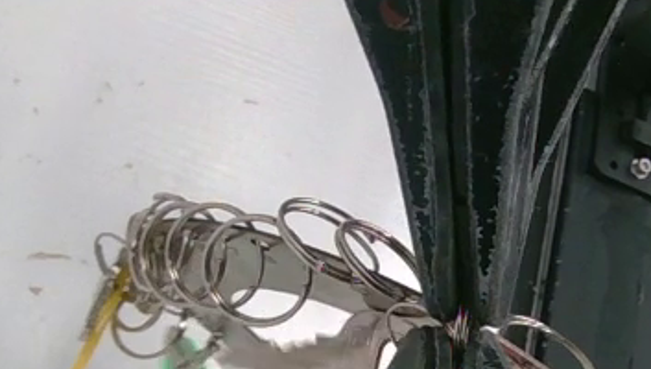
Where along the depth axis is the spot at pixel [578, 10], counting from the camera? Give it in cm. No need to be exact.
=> Depth: 14 centimetres.
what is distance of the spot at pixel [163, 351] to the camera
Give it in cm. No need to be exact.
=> 39 centimetres from the camera.
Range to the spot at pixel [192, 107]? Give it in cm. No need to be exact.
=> 43 centimetres from the camera.
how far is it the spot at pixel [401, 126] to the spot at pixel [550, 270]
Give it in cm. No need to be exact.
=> Straight line: 38 centimetres.
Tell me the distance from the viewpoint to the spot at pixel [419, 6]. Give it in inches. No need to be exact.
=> 4 inches from the camera.
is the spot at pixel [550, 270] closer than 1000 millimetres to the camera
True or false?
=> True
